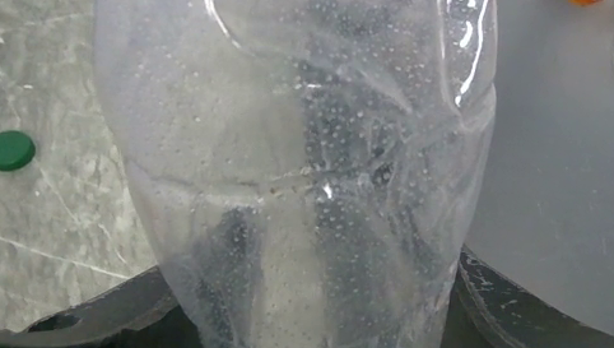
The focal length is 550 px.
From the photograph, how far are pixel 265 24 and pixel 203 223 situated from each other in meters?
0.03

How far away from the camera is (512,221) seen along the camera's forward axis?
552 millimetres

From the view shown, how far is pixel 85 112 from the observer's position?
1.900 feet

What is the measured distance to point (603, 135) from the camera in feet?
2.05

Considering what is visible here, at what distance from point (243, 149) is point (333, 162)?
0.46 inches

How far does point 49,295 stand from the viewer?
48.1 cm

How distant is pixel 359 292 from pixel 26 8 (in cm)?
68.4

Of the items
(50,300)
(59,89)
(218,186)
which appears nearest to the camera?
(218,186)

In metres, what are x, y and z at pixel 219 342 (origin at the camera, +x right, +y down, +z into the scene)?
(-0.013, 0.025, 0.083)

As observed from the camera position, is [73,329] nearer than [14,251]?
Yes

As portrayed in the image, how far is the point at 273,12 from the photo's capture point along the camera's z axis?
0.07 m

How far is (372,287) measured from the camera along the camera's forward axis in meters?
0.08

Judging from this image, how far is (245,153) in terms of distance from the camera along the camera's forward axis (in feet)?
0.24

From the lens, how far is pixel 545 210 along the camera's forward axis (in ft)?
1.84

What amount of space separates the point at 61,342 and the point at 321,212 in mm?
34

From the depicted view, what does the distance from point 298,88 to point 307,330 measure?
1.38 inches

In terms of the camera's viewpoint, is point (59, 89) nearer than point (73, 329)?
No

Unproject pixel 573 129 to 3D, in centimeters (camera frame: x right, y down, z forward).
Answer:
(31.9, -5.3, 62.6)

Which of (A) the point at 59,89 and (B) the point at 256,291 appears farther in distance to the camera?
(A) the point at 59,89

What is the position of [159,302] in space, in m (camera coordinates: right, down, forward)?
(-0.023, 0.020, 0.089)

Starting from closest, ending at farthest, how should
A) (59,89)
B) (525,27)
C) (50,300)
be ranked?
1. (50,300)
2. (59,89)
3. (525,27)

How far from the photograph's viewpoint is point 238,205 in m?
0.07
